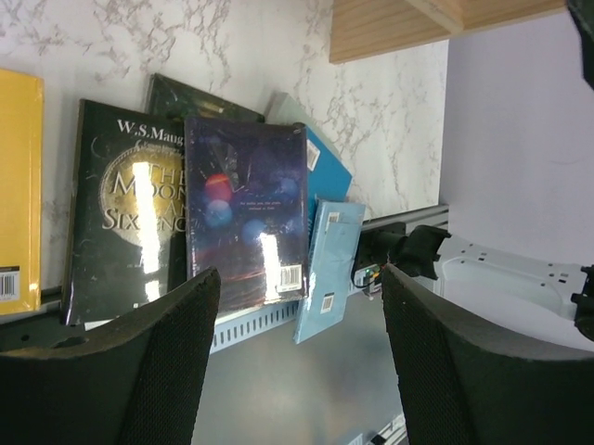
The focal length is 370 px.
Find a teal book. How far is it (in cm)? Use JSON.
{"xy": [339, 220], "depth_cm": 55.8}
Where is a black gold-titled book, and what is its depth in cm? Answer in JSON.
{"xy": [126, 241], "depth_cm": 37.6}
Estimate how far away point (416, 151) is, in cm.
78.0
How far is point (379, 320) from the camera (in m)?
0.77
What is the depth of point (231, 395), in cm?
53.5
